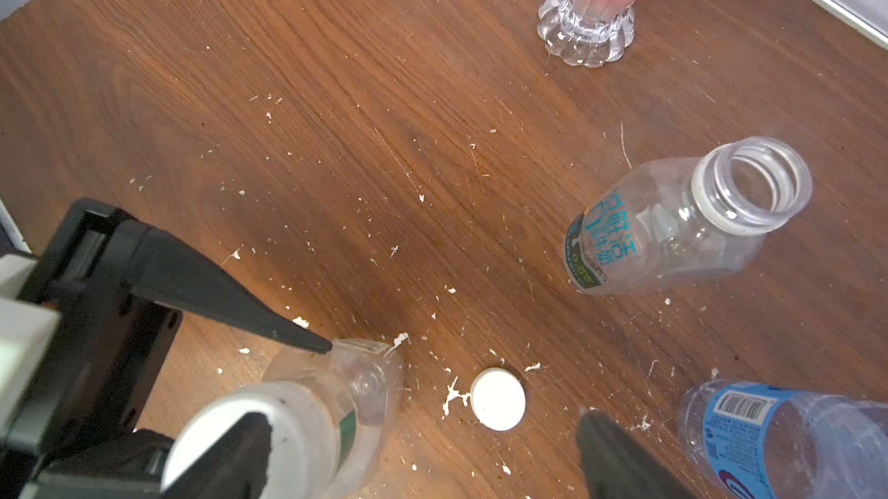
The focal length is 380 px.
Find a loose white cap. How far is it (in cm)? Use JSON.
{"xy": [499, 399], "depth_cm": 29.0}
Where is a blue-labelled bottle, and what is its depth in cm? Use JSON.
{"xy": [807, 466], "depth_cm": 17.5}
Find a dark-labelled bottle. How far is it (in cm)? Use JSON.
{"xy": [667, 229], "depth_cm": 19.4}
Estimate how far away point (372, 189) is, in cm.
34.2
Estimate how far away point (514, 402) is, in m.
0.29
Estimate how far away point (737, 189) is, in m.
0.17
